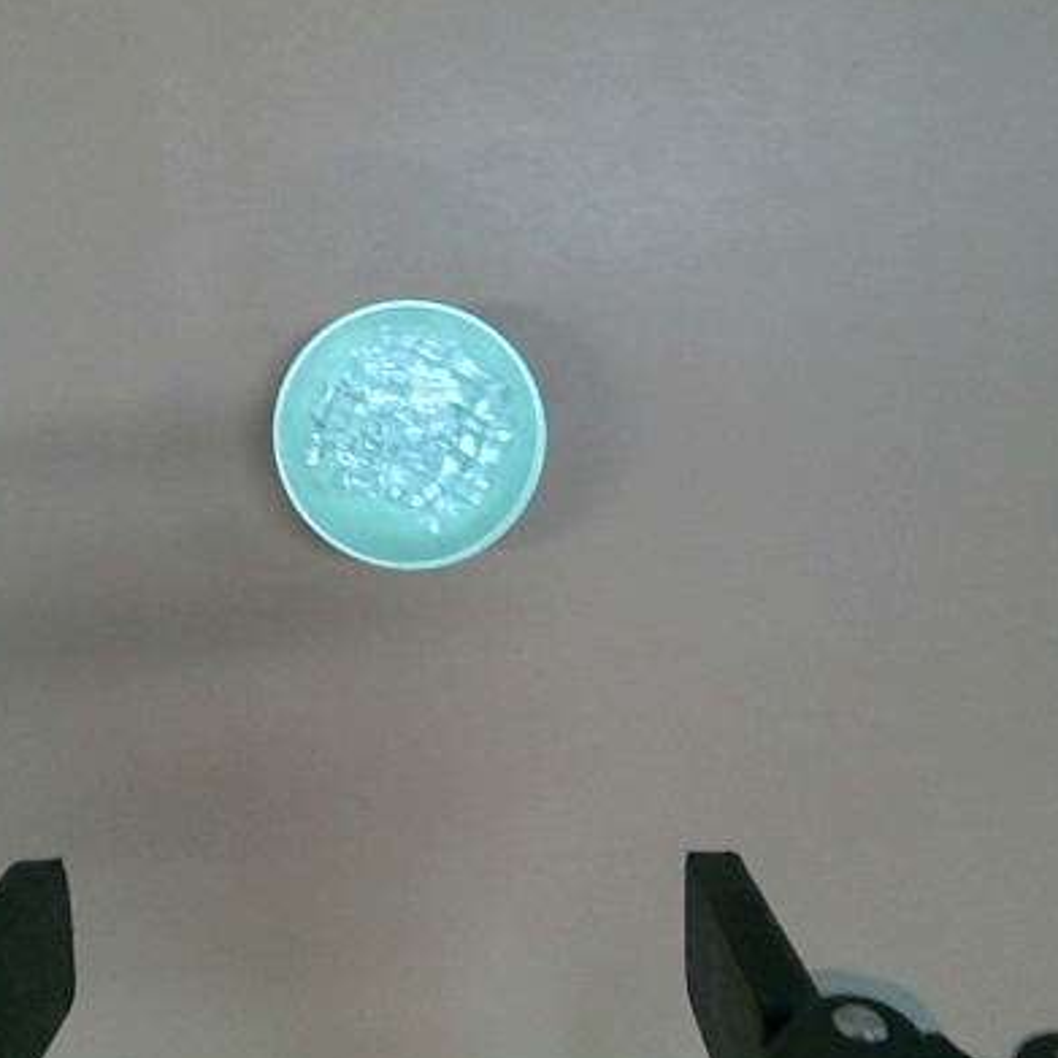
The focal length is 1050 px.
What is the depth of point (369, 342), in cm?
52.7
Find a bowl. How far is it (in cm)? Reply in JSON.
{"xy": [353, 515], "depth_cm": 54.6}
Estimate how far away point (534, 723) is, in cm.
60.2
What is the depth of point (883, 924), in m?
0.631
